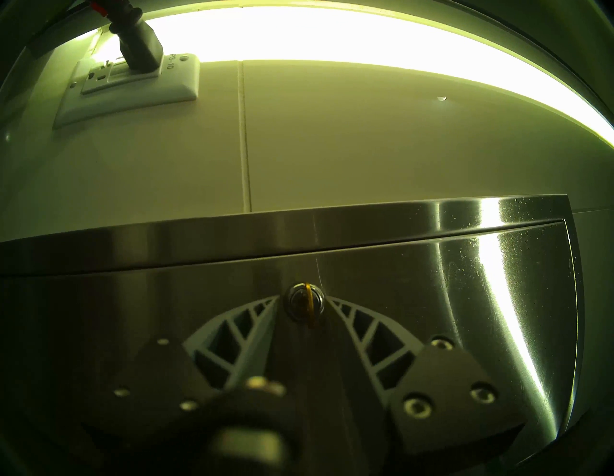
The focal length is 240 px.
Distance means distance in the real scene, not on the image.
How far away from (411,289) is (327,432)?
0.094 m

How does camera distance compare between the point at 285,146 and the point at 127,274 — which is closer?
the point at 127,274

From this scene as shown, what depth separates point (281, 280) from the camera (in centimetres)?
12.7

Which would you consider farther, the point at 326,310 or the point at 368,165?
the point at 368,165

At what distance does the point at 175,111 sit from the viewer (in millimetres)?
144

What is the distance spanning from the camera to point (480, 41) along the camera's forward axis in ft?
0.568

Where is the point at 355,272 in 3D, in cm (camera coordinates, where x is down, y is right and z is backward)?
(2.1, 3.0, -13.4)

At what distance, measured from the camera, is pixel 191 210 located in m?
0.133

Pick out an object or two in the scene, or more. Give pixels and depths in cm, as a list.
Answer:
- towel dispenser [432,299]: 13.6 cm
- round lock [304,300]: 12.5 cm

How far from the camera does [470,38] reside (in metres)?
0.173

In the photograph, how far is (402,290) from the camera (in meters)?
0.135

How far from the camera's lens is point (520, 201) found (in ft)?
0.534

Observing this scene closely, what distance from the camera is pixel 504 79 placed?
19.9 centimetres

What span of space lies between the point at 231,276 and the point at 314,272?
0.045 meters

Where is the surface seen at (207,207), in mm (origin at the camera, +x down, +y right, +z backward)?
(-17, -56, -134)

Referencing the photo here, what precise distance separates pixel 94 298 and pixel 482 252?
0.244 m

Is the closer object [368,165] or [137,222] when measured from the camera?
[137,222]

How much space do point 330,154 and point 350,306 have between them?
0.316ft
